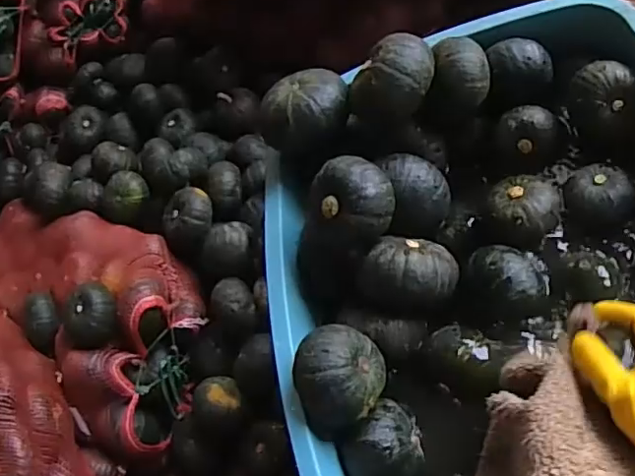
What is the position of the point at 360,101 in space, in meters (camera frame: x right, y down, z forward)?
(0.038, -0.139, 0.619)

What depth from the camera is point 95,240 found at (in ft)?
3.282

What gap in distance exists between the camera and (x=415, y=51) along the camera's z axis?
58.6cm

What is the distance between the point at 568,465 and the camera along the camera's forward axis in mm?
352

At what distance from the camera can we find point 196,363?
95.7 cm

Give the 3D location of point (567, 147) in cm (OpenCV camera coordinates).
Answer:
(27.0, -10.4, 62.4)

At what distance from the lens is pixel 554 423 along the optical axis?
1.229 feet

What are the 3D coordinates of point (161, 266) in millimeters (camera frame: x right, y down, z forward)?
(-258, 38, 964)

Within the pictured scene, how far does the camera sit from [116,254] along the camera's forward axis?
0.960 m

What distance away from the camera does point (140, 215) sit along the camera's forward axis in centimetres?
104.9

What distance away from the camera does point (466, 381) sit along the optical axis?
0.555 metres

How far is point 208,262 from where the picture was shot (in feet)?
3.238
